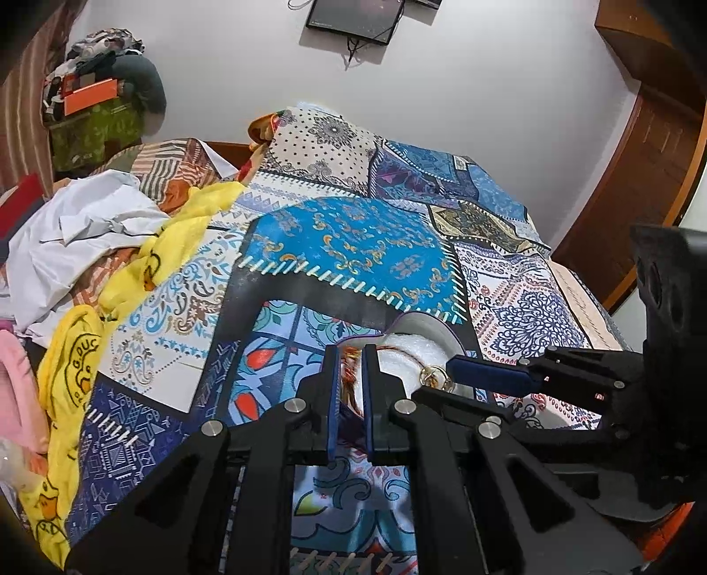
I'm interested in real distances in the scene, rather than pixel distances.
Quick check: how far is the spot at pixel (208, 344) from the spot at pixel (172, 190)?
Roughly 656 millimetres in a straight line.
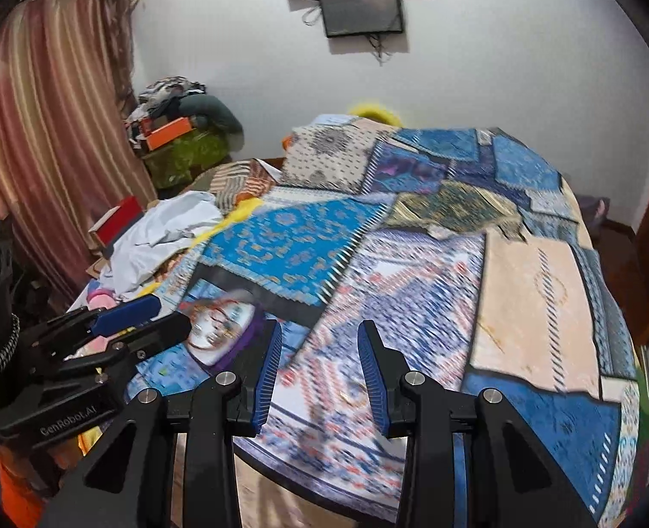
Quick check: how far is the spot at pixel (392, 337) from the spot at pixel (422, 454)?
Roughly 164 millimetres in a straight line.
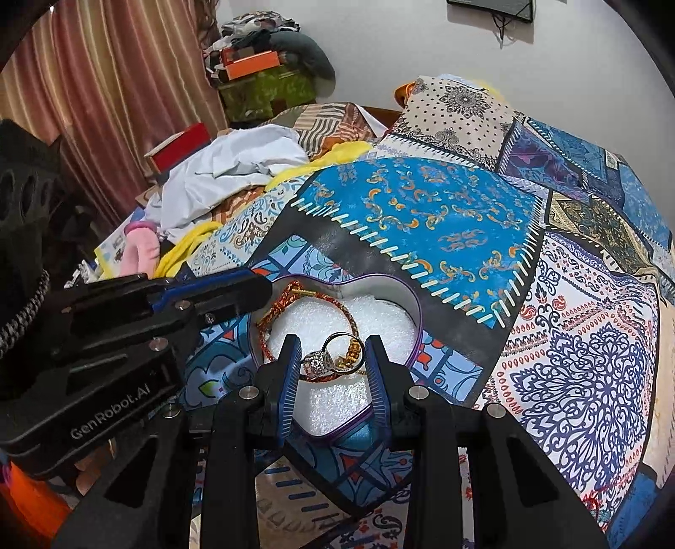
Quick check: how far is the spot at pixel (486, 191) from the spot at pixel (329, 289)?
Roughly 236 millimetres in a straight line.
